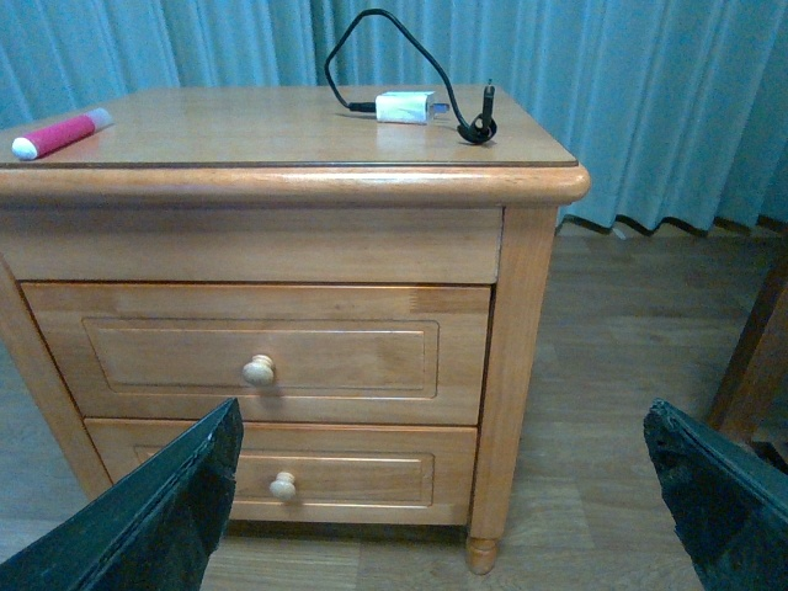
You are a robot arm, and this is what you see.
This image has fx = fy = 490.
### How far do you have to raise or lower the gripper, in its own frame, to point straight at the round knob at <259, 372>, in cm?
18.5 cm down

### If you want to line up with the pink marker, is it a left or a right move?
Left

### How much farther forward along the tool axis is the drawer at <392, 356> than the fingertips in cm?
25.7 cm

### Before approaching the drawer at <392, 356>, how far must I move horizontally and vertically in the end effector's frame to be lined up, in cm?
1.1 cm left, 17.5 cm down

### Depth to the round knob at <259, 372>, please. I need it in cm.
40.6 cm

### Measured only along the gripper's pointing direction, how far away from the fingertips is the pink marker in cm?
28.0 cm

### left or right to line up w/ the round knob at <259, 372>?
Left

